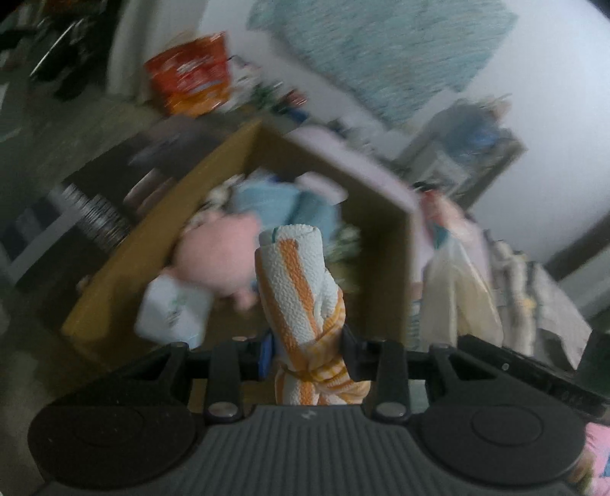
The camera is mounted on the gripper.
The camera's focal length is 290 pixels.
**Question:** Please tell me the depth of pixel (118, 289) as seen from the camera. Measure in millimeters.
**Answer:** I'd estimate 204 millimeters.

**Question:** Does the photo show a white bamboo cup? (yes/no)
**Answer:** no

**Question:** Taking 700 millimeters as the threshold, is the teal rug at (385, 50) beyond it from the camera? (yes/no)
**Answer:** yes

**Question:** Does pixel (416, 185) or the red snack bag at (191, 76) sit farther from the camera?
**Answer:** Pixel (416, 185) is further away.

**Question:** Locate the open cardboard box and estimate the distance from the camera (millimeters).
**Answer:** (153, 237), 236 millimeters

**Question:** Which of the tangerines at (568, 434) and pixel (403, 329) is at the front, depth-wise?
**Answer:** I can't tell, because I don't see any tangerines.

